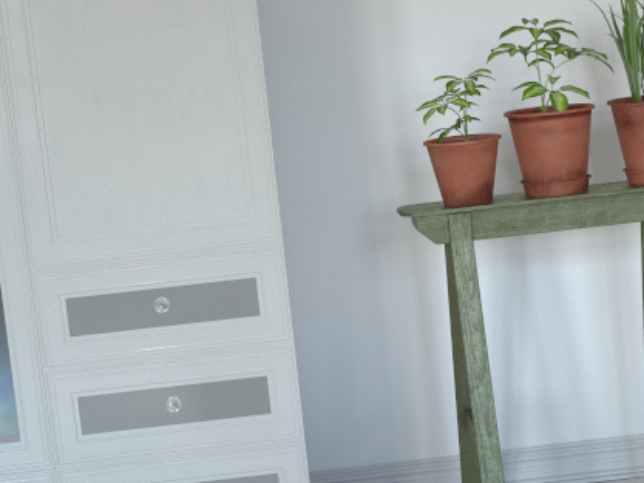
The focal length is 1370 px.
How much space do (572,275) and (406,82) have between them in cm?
62

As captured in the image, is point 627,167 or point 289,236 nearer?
point 627,167

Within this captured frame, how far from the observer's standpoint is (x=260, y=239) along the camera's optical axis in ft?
8.46

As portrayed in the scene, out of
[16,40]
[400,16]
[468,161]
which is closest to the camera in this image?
[16,40]

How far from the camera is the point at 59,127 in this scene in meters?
2.53

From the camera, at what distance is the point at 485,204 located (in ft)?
9.24

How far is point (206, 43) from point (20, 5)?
35cm

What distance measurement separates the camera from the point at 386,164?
3315mm

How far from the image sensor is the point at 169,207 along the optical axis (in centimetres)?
256

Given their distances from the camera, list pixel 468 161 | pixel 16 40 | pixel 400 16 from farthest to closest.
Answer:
pixel 400 16 → pixel 468 161 → pixel 16 40

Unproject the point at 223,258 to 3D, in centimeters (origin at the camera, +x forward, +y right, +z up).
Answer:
(258, -19, -3)

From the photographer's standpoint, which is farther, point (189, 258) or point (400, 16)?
point (400, 16)

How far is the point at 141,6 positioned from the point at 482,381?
1022 millimetres

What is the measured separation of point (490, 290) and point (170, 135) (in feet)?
3.70

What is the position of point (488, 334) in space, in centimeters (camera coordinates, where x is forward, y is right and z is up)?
(339, 41, -23)

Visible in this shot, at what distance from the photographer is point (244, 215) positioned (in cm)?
257

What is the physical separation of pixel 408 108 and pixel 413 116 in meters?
0.02

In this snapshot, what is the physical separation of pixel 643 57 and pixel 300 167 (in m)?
0.88

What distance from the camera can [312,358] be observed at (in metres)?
3.38

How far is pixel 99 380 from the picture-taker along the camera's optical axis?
2603 mm

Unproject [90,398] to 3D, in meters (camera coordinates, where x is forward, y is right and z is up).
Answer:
(2.61, -0.44, -0.30)

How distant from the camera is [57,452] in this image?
262 cm
